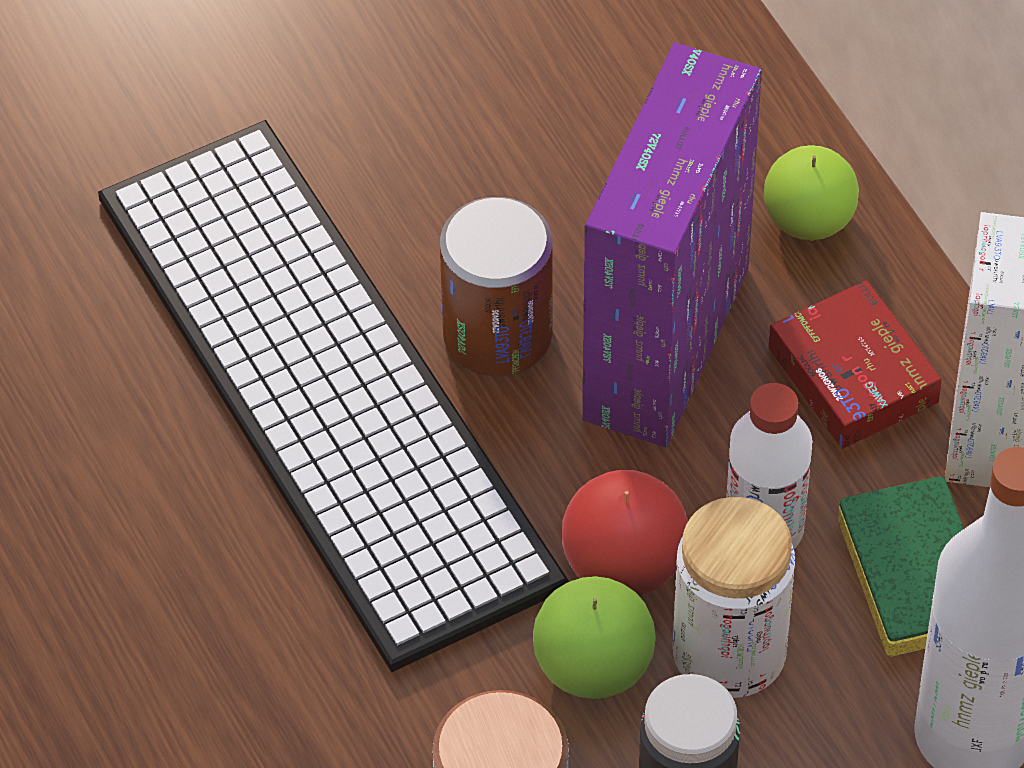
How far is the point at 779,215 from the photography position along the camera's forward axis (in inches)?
110.86

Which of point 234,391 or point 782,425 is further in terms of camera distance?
point 234,391

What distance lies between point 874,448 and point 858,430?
1.9 cm

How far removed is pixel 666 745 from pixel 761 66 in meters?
0.65

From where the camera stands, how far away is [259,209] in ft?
9.33

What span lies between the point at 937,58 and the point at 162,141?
35.03 inches

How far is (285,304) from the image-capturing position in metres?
2.80

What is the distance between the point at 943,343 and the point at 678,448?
20.0 centimetres

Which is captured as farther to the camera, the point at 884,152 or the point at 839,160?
the point at 884,152

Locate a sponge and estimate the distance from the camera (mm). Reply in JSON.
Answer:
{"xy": [900, 554], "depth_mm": 2671}

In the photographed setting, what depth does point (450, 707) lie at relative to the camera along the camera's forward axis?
2.64 metres

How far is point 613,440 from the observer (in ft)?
9.04

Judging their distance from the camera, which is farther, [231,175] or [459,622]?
[231,175]

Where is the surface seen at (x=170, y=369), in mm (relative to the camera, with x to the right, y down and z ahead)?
(-230, -10, 2789)

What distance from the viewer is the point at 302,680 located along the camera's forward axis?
2.65 m

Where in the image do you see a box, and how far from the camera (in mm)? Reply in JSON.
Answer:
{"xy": [854, 364], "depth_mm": 2752}

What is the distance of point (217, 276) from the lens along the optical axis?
281.2 centimetres

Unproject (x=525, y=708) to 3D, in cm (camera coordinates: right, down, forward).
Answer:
(0.8, 20.3, 259.7)

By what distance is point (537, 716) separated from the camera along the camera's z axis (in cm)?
259.3
